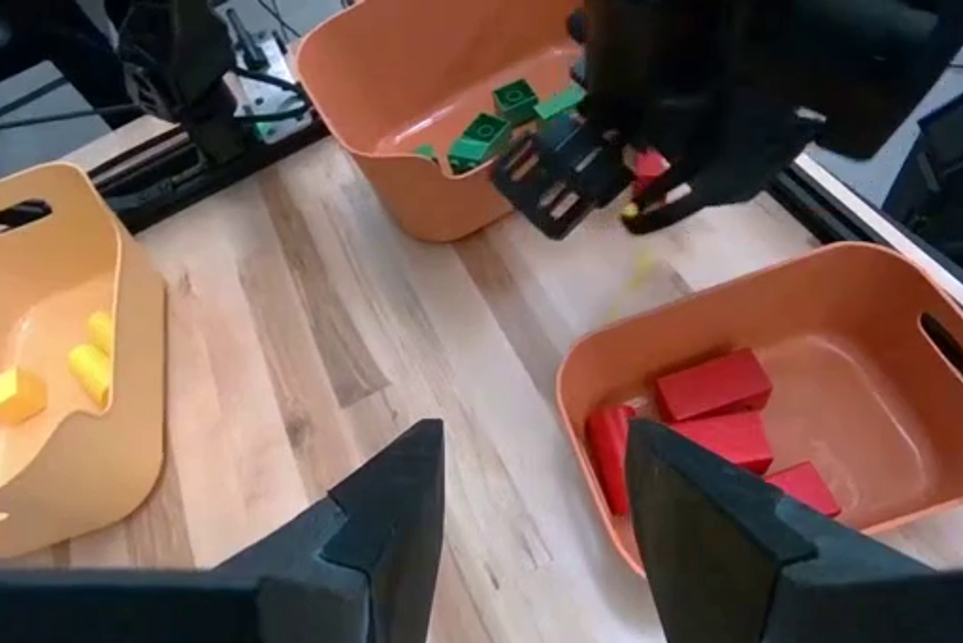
[request] Does the width of the red block at column 720, row 387 exceed 20mm?
[reply] Yep.
[request] in this photo, which way does the green block at column 515, row 100 have to slide to end up at the red block at column 720, row 387: right or left?
[reply] Right.
[request] As seen in the frame, should the red block at column 720, row 387 be carried up or down to reach the green block at column 515, row 100?
[reply] Up.
[request] The green block at column 515, row 100 is fixed in place. Closer to the camera or farther from it: which way does the red block at column 720, row 387 have to go to reach it?
[reply] Farther.
